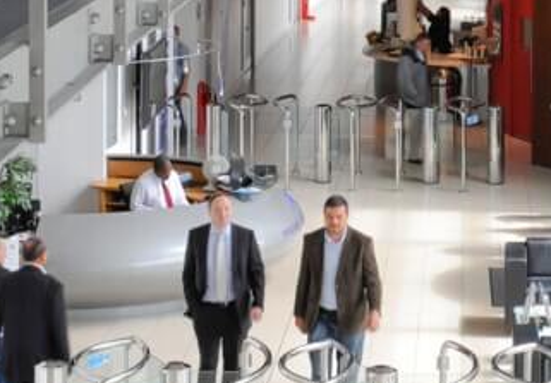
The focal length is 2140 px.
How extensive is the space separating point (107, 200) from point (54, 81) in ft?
38.2

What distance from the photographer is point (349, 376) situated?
418 inches

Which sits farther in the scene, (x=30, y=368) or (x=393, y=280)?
(x=393, y=280)

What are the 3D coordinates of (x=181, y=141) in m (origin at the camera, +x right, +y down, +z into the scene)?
(-1.01, -0.53, 23.21)

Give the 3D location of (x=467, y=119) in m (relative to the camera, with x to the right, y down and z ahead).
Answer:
(2.00, -0.75, 22.25)

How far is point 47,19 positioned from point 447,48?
22064 mm

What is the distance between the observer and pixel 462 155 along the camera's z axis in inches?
847

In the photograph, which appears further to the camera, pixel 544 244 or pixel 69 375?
pixel 544 244

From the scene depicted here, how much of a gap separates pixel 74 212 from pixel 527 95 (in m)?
8.75

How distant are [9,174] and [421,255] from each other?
3993 millimetres

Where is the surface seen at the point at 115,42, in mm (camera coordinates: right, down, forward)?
(-504, -472, 6844)

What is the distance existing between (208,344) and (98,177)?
19.8 feet

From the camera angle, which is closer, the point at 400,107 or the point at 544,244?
the point at 544,244

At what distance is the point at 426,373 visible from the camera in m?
13.5

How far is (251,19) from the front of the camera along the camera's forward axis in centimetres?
2716

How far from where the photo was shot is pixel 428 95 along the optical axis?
25189 millimetres

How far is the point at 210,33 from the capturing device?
985 inches

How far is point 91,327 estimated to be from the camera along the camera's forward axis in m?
14.9

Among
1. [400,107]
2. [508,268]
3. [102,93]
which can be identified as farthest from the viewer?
[400,107]

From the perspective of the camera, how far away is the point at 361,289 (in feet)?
37.5

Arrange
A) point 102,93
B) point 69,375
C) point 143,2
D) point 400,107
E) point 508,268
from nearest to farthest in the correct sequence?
point 143,2 → point 69,375 → point 508,268 → point 102,93 → point 400,107

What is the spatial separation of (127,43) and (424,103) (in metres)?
17.7

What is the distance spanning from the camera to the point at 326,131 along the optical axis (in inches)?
851
